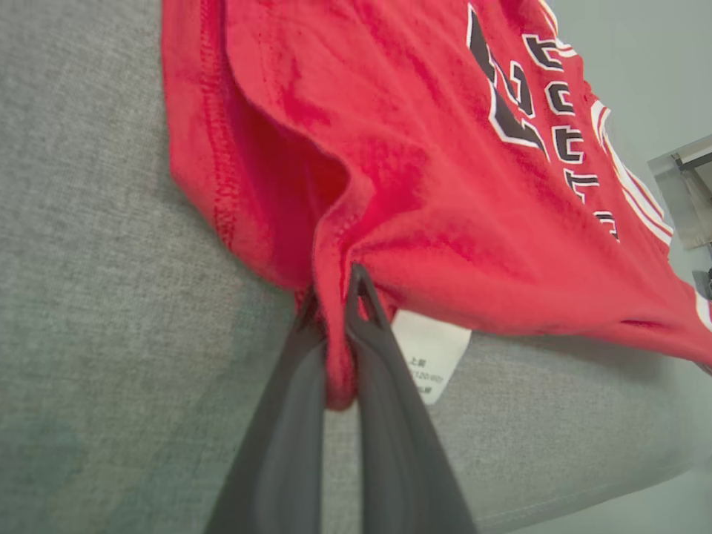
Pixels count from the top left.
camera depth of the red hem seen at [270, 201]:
10.8 cm
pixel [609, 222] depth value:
24.7 cm
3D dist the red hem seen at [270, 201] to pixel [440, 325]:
8.3 cm
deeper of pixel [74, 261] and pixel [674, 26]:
pixel [674, 26]
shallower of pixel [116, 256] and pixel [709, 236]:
pixel [116, 256]
